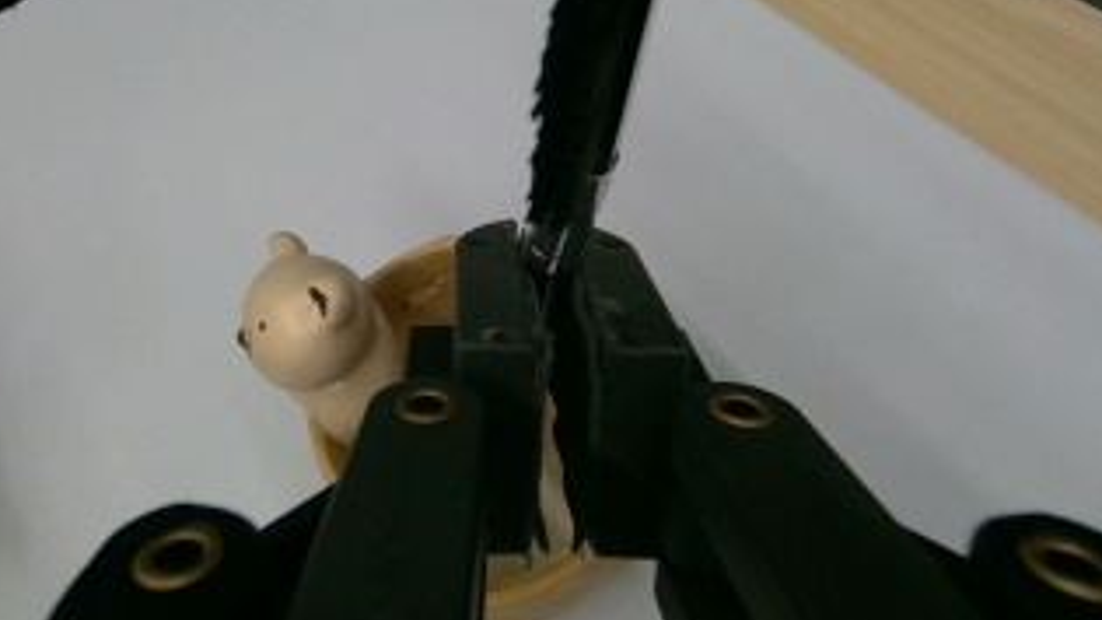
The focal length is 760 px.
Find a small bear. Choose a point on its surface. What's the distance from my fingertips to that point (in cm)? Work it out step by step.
Where the fingertips would meet: pixel (520, 286), depth ≈ 11.2 cm
Small bear: pixel (316, 338), depth ≈ 14.1 cm
Ahead = object depth − fingertip depth = 14.1 − 11.2 = 2.9 cm
Right of the fingertips ≈ -3.5 cm
Down from the fingertips ≈ 1.2 cm
Straight-line distance = √(ahead² + right² + down²) = √(2.9² + (-3.5)² + 1.2²) = 4.7 cm
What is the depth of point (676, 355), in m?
0.077
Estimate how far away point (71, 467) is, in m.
0.248
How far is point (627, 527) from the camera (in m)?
0.079
